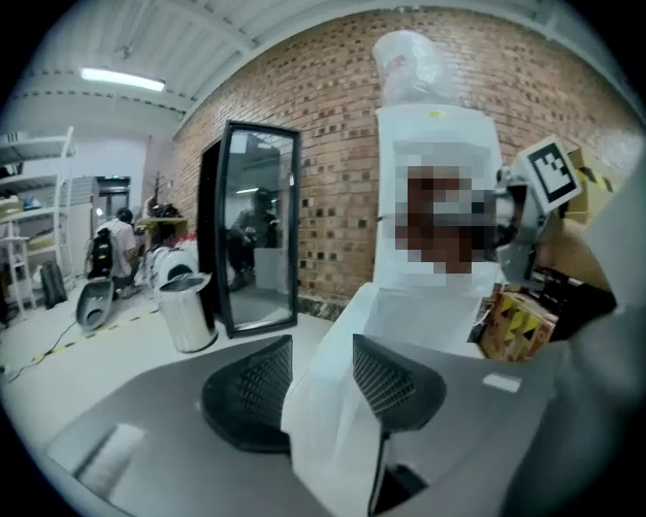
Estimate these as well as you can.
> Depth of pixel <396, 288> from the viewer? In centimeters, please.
34.2 centimeters.
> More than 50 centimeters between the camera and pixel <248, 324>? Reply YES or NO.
YES.
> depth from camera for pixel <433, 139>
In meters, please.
0.251 meters.
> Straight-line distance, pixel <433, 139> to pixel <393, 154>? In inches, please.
3.9 inches.
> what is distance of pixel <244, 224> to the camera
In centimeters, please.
65.0 centimeters.
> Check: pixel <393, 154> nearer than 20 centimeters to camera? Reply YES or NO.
NO.
